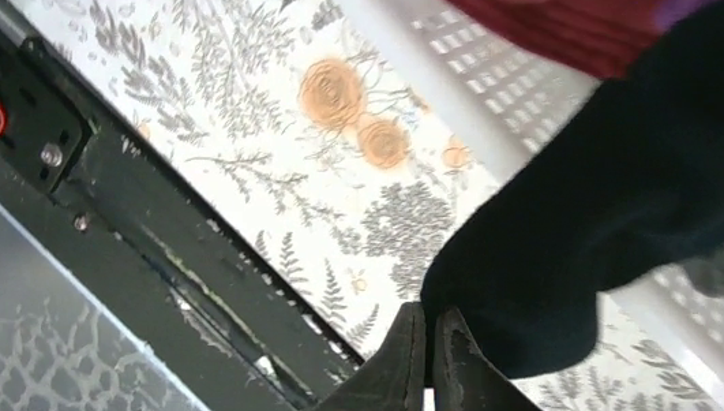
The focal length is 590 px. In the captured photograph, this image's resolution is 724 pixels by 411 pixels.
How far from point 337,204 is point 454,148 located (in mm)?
82

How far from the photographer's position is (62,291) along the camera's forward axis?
0.472 m

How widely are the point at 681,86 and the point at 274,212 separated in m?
0.260

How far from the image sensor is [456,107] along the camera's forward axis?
218mm

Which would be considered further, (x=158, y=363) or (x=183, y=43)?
(x=158, y=363)

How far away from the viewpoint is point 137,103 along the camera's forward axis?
15.93 inches

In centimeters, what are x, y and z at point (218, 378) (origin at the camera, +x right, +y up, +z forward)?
(-10.2, -12.5, 43.3)

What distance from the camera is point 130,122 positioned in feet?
1.349

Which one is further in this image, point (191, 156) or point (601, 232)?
point (191, 156)

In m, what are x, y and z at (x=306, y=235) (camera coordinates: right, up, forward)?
(-0.034, -0.019, 0.380)

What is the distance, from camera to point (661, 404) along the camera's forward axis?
31.7cm

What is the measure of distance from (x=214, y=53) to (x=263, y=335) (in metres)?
0.185

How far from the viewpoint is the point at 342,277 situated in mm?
378

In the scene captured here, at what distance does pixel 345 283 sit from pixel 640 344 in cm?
18.2

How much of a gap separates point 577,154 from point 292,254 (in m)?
0.248

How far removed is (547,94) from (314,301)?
8.19 inches

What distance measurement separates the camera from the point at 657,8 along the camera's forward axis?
22.4 centimetres

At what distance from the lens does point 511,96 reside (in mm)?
236

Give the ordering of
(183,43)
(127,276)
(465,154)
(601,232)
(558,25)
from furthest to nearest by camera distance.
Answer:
(127,276) > (183,43) > (465,154) > (558,25) > (601,232)

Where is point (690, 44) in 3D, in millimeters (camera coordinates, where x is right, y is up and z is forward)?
(110, 54, 188)

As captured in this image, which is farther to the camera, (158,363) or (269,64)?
(158,363)

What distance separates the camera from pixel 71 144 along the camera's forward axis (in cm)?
42.2

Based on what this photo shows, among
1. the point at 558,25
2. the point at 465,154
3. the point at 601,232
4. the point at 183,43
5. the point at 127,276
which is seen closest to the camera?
the point at 601,232
